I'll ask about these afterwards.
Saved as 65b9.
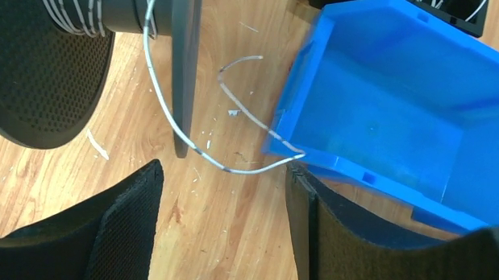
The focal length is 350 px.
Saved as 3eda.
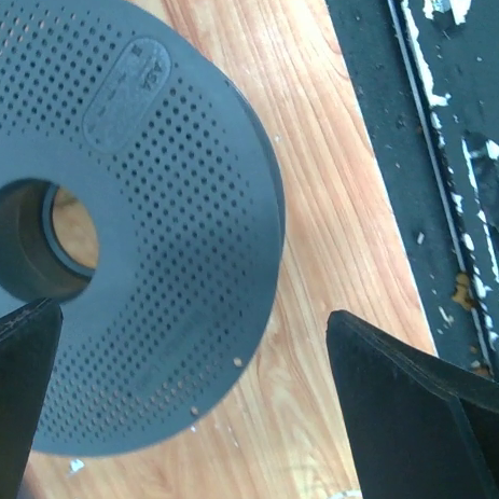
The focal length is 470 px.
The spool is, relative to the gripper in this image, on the left.
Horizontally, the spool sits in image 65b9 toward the left.
